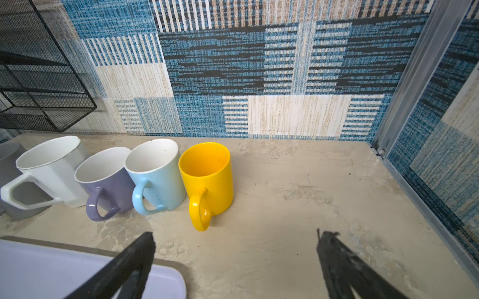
Prompt: Quick check: width of the yellow mug seen at (205, 161)?
Response: Approx. 7.2 cm.

Prompt: Can you tell how far the yellow mug seen at (205, 161) is from the camera?
Response: Approx. 31.4 cm.

Prompt: Longest side of the light blue mug seen at (152, 181) — how long?
Response: Approx. 11.6 cm.

Prompt: Estimate the distance between the camera and the handle seen at (92, 201).
Response: Approx. 24.6 cm.

